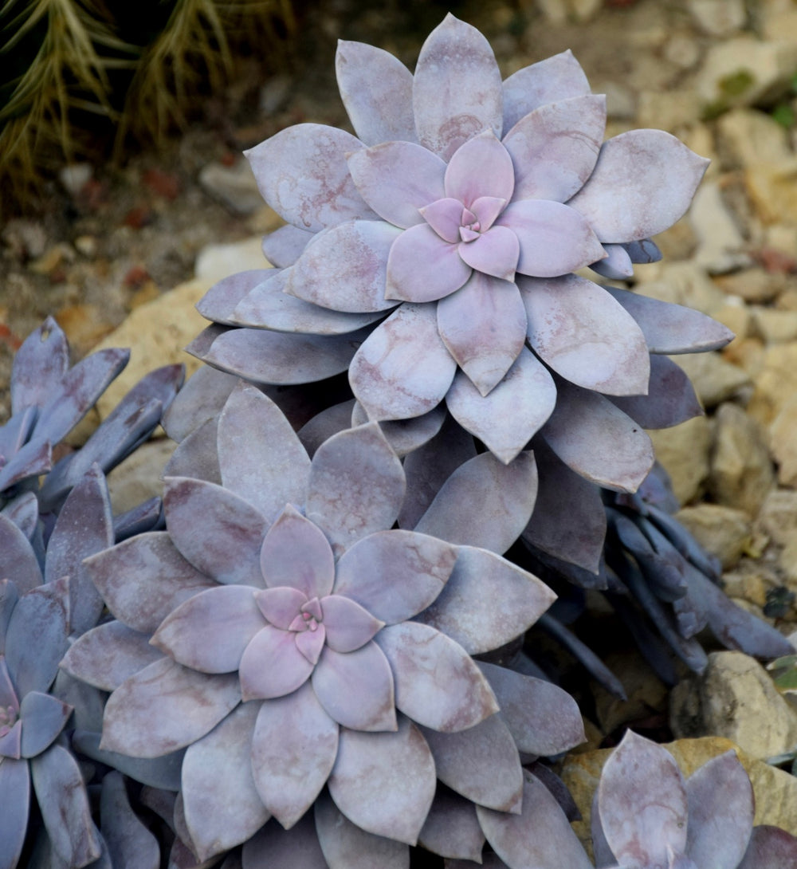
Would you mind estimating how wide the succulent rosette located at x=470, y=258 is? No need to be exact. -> The real-world width of the succulent rosette located at x=470, y=258 is close to 5 inches.
